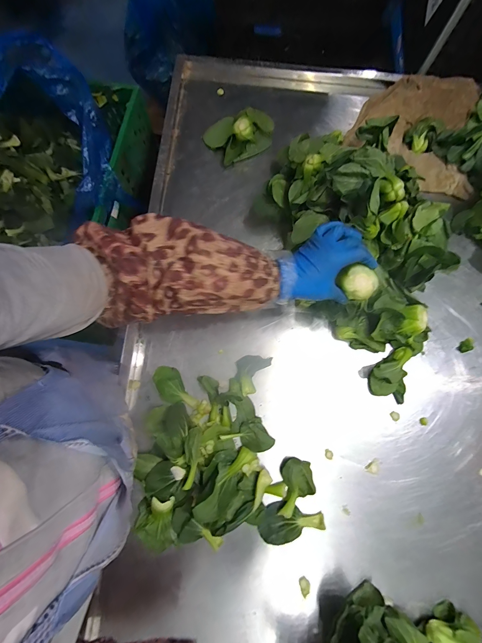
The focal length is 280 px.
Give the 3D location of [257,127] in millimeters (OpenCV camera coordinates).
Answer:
(34, -389, 566)

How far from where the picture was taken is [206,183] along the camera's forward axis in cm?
58.0

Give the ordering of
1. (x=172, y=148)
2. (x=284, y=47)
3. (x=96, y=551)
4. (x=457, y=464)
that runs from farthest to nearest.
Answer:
(x=284, y=47) > (x=172, y=148) > (x=457, y=464) > (x=96, y=551)

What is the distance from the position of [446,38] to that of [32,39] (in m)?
0.85

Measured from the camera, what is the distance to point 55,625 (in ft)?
0.66

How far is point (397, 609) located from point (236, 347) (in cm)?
45.4

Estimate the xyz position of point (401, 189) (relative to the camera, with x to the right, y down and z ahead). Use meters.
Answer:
(0.238, -0.196, 0.418)

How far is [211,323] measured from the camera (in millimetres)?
518

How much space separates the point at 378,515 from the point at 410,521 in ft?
0.17

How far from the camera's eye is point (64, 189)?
2.081ft

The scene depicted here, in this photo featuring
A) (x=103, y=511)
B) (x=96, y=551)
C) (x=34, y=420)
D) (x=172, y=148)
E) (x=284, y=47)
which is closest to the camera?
(x=34, y=420)

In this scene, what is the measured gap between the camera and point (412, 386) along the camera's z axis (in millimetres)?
499

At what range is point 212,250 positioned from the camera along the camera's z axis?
0.33 m

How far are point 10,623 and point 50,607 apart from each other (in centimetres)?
4.1

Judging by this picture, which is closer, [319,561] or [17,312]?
[17,312]

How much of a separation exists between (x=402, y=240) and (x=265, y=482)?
0.44 m

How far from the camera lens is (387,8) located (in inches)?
39.37

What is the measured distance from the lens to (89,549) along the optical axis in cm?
23.9

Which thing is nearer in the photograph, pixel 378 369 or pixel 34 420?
pixel 34 420

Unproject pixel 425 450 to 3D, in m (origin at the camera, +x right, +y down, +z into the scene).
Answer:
(0.310, 0.217, 0.474)

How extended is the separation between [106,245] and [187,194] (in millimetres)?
337

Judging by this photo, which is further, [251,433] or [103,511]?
[251,433]

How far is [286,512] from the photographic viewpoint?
43.7 centimetres
